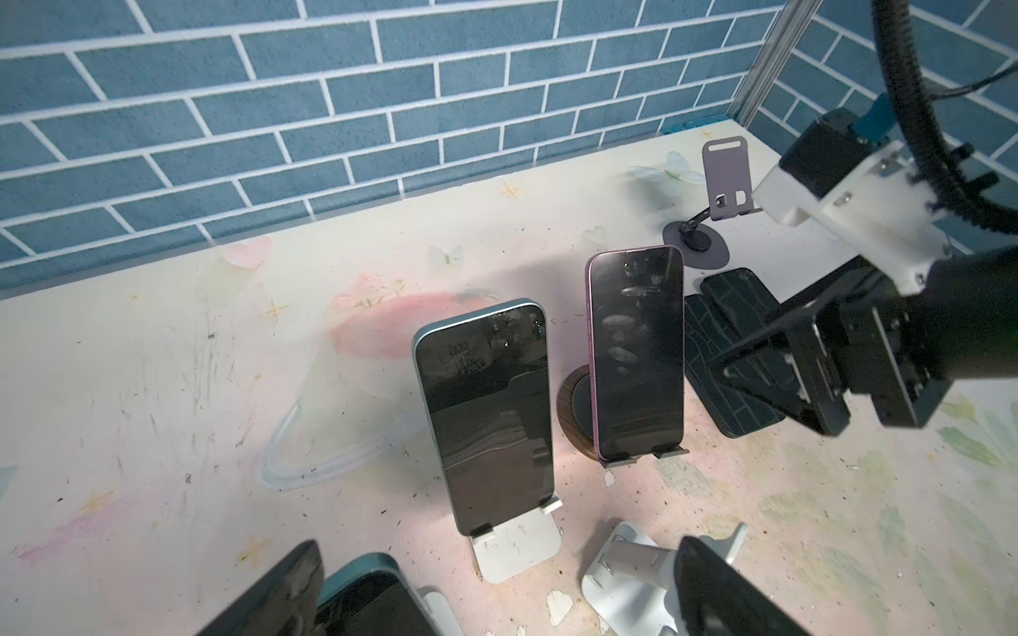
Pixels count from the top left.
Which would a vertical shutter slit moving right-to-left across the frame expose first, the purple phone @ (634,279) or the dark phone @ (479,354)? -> The purple phone.
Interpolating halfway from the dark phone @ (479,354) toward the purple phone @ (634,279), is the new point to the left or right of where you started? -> Right.
